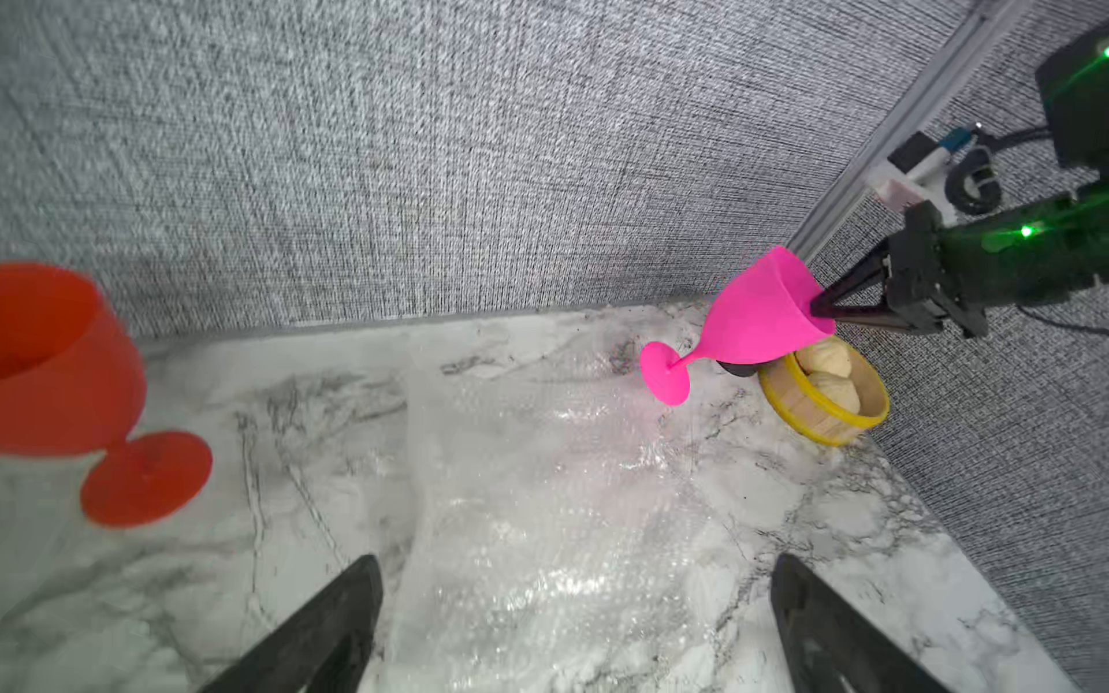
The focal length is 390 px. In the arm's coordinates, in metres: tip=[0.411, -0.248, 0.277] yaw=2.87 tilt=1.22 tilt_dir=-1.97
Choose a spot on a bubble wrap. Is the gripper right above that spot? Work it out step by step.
Bubble wrap: at (564, 518)
Spot straight below the gripper: (454, 672)
Error right in the picture ≈ 0.083 m
Error up in the picture ≈ 0.112 m
Picture right, in the arm's axes = (cos(yaw), sin(yaw)) = (cos(2.87), sin(2.87)) = (-0.963, 0.268)
Picture up, in the arm's axes = (-sin(yaw), cos(yaw)) = (-0.268, -0.963)
Move = error right × picture right + error up × picture up = 0.083 × (-0.963, 0.268) + 0.112 × (-0.268, -0.963) = (-0.110, -0.086) m
Target = tip + move = (0.411, -0.248) + (-0.110, -0.086) = (0.301, -0.334) m
Distance to move = √((-0.110)² + (-0.086)²) = 0.140 m
Lined up (within 0.02 m)? 0.140 ≥ 0.02, so no
